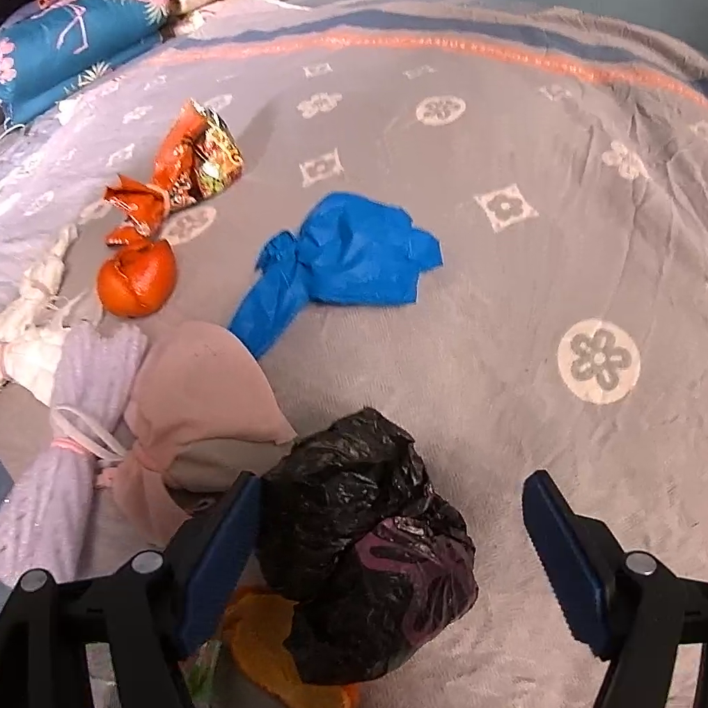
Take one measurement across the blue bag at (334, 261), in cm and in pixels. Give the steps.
Real span ≈ 10.3 cm
Edge pixels: (246, 293), (424, 229)
Apparent span = √((424 − 246)² + (293 − 229)²) = 189 px
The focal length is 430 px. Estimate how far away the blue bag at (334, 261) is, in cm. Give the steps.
Depth = focal length × real span ÷ apparent span = 430 × 10.3 ÷ 189 = 23.4 cm
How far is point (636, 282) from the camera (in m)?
0.216
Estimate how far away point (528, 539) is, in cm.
15.1
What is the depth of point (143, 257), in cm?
21.9
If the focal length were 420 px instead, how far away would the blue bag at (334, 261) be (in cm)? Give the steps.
Depth = focal length × real span ÷ apparent span = 420 × 10.3 ÷ 189 = 22.9 cm
